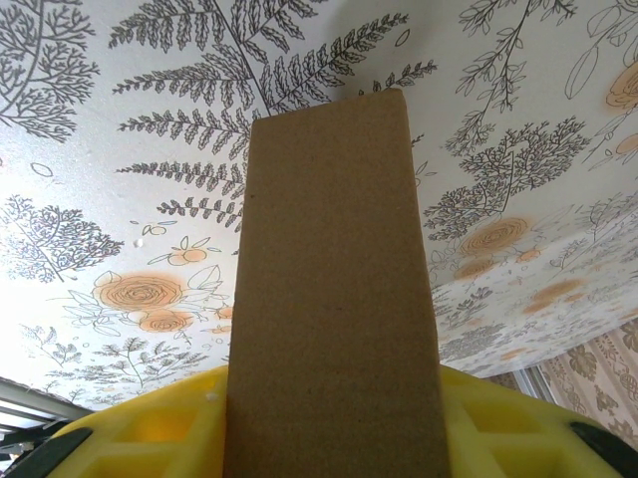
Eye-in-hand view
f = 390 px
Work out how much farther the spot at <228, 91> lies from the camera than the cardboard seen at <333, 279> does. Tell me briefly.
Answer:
Looks like 2.8 cm.
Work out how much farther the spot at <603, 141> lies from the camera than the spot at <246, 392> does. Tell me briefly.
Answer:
Looks like 9.1 cm.
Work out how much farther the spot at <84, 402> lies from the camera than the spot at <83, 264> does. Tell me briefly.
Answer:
Looks like 17.3 cm.
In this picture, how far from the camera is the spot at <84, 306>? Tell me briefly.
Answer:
Approximately 19.1 cm.
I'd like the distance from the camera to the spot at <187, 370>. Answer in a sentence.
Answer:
It's roughly 31.7 cm from the lens.
